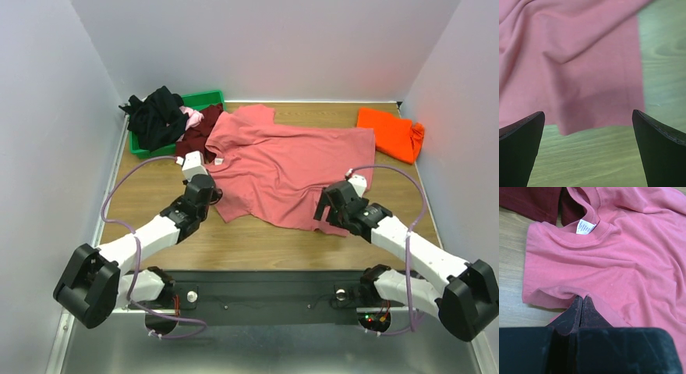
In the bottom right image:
Query: Camera distance of the maroon shirt at (523, 200)? (in cm) Format: JSON
Result: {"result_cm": 24.2}
Query: Give me the range from the camera to pixel (602, 210). (in cm) Format: JSON
Result: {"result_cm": 29.0}
Query: For this image, is the pink shirt at (620, 265) less than 60 cm away from the camera? Format: JSON
Result: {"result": true}
Query: how far away is pixel (657, 300) from the camera in this shot
(in cm) Format: JSON
Result: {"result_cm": 30.2}
Query: Would you say pixel (682, 246) or pixel (638, 293) is farther from the camera? Format: JSON
Result: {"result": "pixel (682, 246)"}
Query: Identify the one closer to the camera: pixel (552, 229) or pixel (674, 208). Format: JSON
Result: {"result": "pixel (552, 229)"}
